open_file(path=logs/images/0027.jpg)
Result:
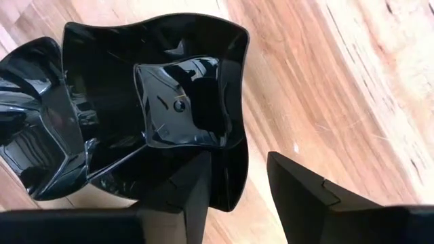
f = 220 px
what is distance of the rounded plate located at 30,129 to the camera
147 mm
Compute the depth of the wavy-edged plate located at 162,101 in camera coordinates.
133 mm
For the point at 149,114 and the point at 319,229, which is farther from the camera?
The point at 149,114
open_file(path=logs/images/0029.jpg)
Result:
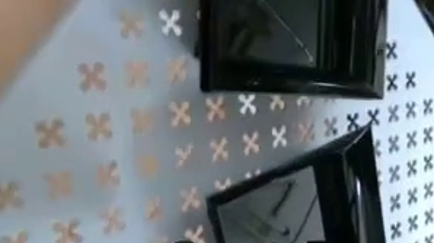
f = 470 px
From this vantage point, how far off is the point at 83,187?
105 mm
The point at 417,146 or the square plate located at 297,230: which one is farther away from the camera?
The point at 417,146
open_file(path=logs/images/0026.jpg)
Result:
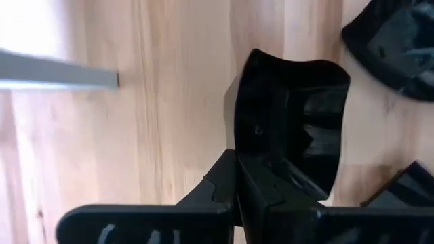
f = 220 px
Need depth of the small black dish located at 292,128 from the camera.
142 mm
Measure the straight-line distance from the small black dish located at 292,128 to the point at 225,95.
71 mm
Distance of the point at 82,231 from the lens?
35 mm
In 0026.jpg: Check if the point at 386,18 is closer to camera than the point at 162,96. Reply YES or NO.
YES
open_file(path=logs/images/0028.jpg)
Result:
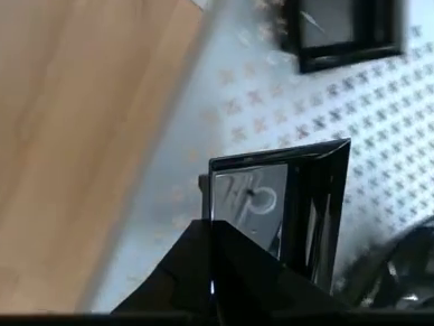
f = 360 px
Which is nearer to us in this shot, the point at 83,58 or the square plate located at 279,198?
The square plate located at 279,198
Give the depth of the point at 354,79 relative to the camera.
176 mm
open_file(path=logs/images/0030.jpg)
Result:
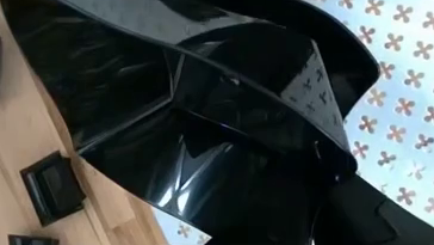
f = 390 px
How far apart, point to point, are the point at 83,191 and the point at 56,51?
330 mm
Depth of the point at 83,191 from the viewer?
417 mm
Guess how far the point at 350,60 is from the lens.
120 mm
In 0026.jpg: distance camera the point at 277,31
180 mm
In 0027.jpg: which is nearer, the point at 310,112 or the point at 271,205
The point at 310,112
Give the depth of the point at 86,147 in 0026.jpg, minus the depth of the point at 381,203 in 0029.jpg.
54 mm
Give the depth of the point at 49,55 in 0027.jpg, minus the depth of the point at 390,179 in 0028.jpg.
-74 mm
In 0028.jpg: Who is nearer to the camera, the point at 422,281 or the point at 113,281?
The point at 113,281
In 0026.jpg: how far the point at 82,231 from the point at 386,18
205 mm
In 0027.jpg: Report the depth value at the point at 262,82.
124 mm
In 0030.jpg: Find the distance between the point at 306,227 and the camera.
67 mm
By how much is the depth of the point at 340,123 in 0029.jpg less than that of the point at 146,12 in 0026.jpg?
38 mm
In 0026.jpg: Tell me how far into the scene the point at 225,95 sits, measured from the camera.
192 mm
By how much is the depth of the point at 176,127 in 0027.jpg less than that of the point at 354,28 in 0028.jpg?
24 mm
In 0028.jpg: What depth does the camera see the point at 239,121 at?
141 mm
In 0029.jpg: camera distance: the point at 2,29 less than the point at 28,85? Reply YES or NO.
NO
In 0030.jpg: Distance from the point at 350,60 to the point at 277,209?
70 mm
